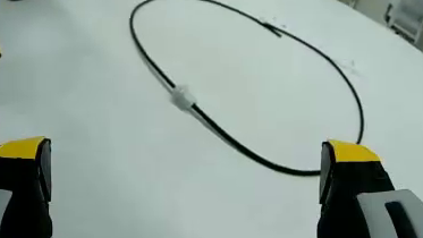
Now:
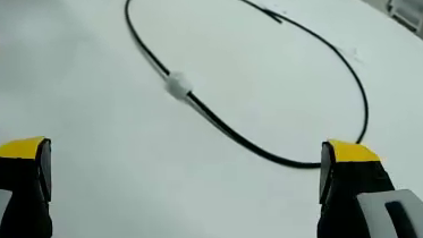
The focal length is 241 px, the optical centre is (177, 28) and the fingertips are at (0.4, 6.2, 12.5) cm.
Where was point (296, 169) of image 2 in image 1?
[297, 177]
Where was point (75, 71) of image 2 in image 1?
[82, 83]
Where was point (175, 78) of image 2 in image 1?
[180, 91]
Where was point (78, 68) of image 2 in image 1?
[86, 80]
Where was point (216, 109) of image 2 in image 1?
[218, 120]
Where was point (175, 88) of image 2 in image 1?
[180, 101]
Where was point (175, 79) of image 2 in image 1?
[180, 92]
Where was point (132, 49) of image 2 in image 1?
[137, 61]
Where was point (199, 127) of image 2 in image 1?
[201, 137]
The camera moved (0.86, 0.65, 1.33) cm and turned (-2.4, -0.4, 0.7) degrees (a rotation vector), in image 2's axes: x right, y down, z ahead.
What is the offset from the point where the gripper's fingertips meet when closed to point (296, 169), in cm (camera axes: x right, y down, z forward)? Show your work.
Same point in image 1: (297, 177)
Lens distortion: too large to triangulate
Depth by eye ≈ 21.1 cm
Right of the camera ≈ 13.2 cm
Down from the camera ≈ 15.7 cm
From the fingertips = (right, down, depth) − fingertips = (13.2, 15.7, 21.1) − (0.4, 6.2, 12.5) = (12.8, 9.5, 8.6) cm
Between the fingers? no
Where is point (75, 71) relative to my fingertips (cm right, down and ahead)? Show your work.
Same point in image 1: (82, 83)
Lens distortion: too large to triangulate
Depth by eye ≈ 28.9 cm
Right of the camera ≈ -13.3 cm
Down from the camera ≈ 5.6 cm
From the fingertips = (right, down, depth) − fingertips = (-13.3, 5.6, 28.9) − (0.4, 6.2, 12.5) = (-13.7, -0.6, 16.4) cm
Between the fingers? no
